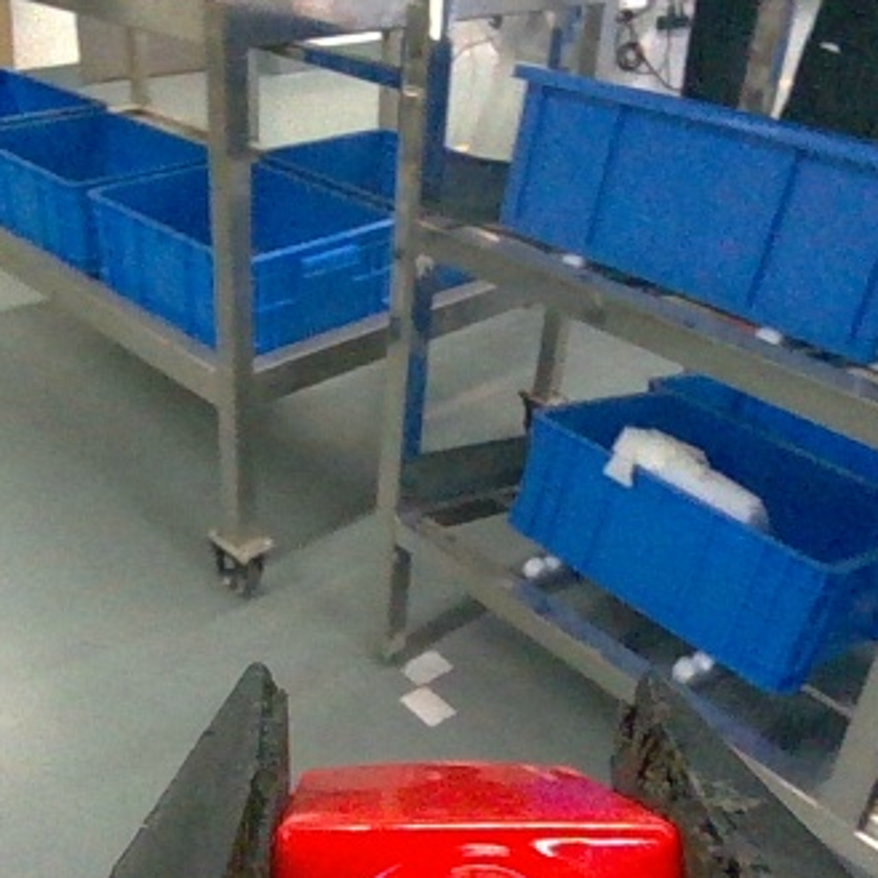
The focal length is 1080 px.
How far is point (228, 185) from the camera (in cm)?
136.0
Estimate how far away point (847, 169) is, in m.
0.914
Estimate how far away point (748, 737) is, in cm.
111.6
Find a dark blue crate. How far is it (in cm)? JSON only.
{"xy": [871, 252], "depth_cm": 91.3}
